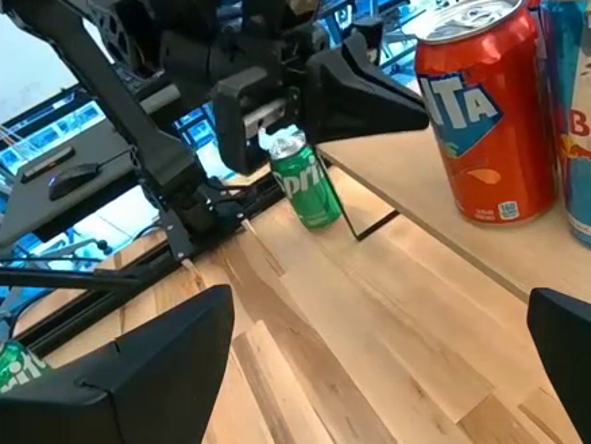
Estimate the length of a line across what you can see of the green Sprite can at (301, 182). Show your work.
Actual size ~ 5.7 cm
Edge pixels: (285, 192), (322, 170)
Size in pixels = sqrt((322 - 285)**2 + (192 - 170)**2) = 43 px
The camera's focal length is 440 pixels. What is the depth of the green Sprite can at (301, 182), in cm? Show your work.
Distance = focal length * actual size / size in pixels = 440 * 5.7 / 43 = 58.3 cm
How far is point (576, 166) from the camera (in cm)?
20.7
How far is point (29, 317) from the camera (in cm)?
72.5
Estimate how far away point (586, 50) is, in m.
0.167
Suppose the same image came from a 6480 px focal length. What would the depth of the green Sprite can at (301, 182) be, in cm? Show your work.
Distance = focal length * actual size / size in pixels = 6480 * 5.7 / 43 = 859.0 cm
